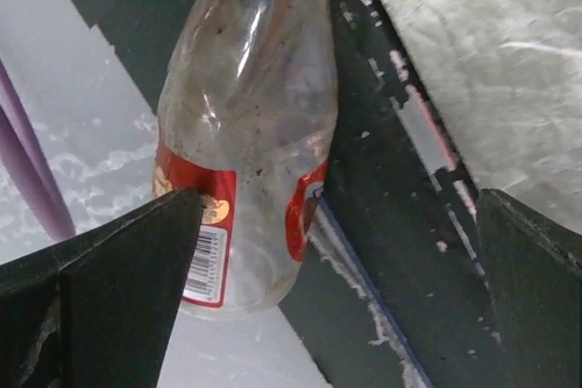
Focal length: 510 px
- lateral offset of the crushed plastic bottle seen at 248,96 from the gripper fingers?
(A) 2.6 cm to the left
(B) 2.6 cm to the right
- (A) 2.6 cm to the left
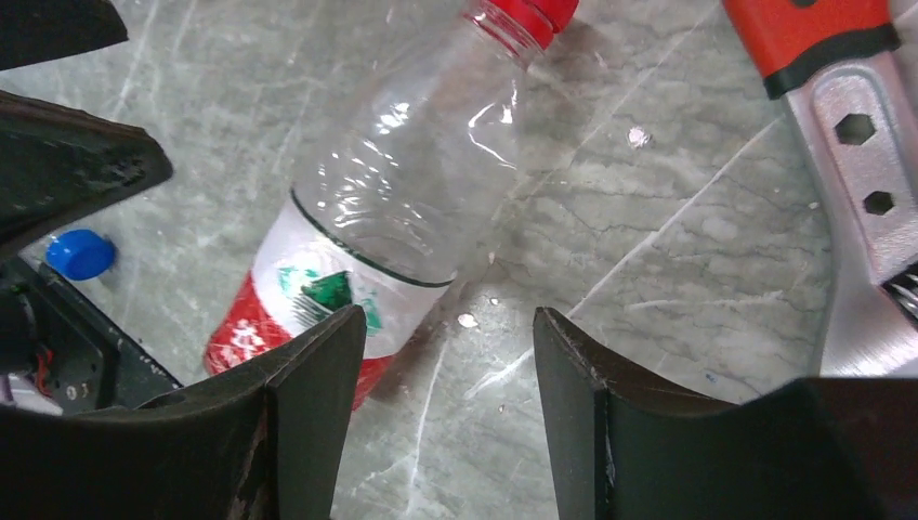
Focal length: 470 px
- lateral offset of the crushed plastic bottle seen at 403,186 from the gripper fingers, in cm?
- 1.5 cm to the left
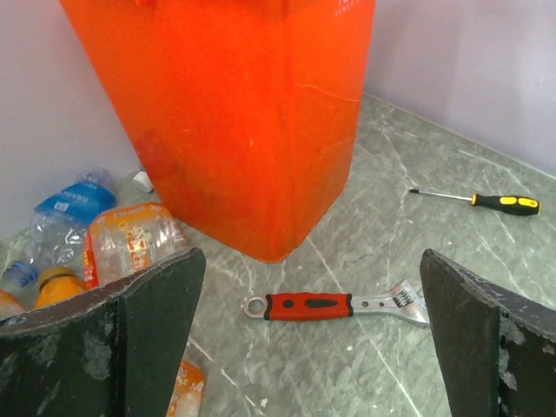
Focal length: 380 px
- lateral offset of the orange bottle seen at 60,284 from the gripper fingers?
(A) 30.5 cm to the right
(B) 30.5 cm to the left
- (B) 30.5 cm to the left
